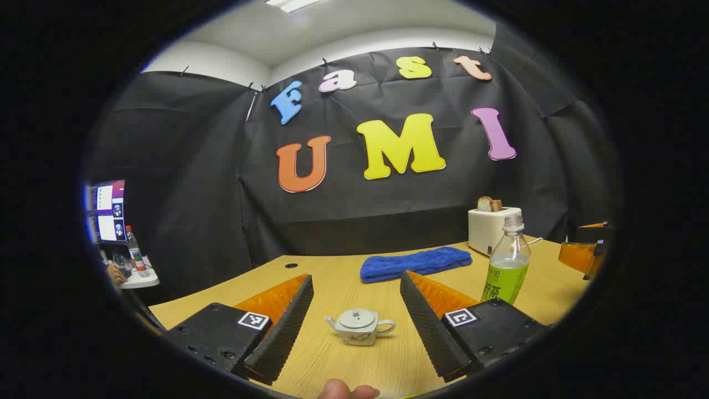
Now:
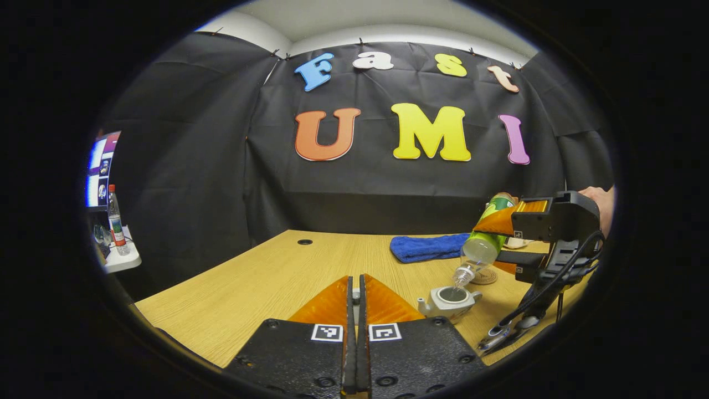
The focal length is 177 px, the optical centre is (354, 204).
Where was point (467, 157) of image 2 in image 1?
[441, 165]
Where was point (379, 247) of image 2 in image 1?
[354, 267]
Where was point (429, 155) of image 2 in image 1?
[400, 171]
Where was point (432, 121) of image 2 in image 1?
[398, 134]
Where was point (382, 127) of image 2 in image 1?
[351, 150]
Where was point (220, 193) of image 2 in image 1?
[222, 227]
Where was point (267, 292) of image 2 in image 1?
hidden
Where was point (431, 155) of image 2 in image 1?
[401, 170]
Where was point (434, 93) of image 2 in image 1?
[399, 103]
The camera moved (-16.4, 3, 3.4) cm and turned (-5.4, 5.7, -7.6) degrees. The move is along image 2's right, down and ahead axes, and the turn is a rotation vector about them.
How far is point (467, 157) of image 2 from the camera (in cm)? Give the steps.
Match in image 1: (441, 165)
Lens distortion: too large to triangulate
Estimated depth ≈ 60.9 cm
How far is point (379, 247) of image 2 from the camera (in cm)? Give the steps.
Match in image 1: (354, 267)
Lens distortion: too large to triangulate
Estimated depth ≈ 54.7 cm
